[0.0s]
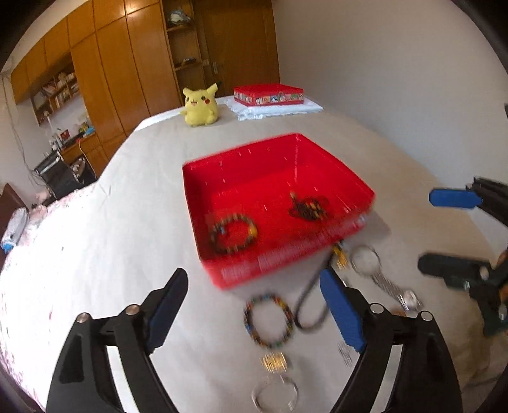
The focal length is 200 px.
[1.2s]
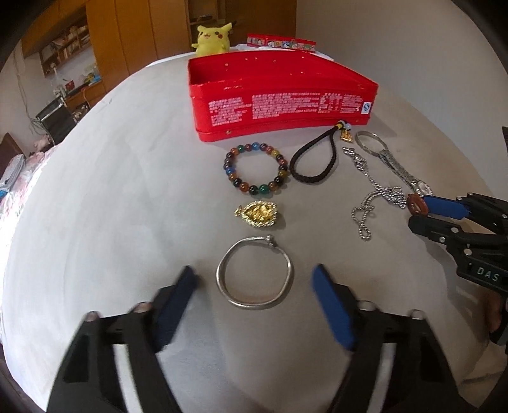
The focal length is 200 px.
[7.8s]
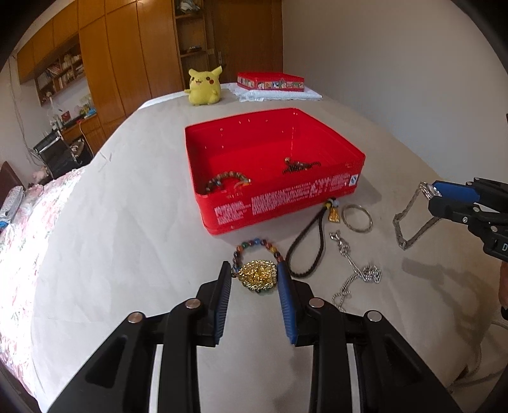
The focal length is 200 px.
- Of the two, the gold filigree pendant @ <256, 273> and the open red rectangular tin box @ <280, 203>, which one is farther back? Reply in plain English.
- The open red rectangular tin box is the farther one.
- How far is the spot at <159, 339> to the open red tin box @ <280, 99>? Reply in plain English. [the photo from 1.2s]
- 8.6 inches
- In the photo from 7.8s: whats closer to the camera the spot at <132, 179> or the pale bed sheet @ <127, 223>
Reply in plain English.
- Going with the pale bed sheet @ <127, 223>.
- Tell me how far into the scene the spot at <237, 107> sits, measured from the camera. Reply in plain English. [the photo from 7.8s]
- Somewhere near 23.3 inches.
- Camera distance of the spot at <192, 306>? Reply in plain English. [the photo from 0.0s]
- 8.8 inches, roughly.
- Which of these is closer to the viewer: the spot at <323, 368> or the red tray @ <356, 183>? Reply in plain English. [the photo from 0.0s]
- Going with the spot at <323, 368>.
